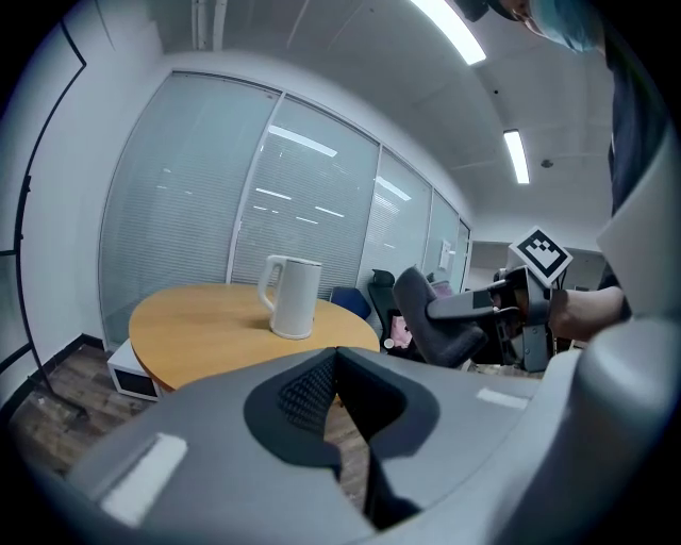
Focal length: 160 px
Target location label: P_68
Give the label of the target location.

P_68

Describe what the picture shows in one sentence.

A wide-angle view from a gripper shows a white kettle on a round wooden table in an office, with a masked person holding another gripper device at the right.

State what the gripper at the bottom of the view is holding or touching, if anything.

The gripper isn't holding anything.

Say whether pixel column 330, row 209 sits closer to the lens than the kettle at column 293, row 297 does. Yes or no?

No.

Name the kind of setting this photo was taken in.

An office with glass partitions

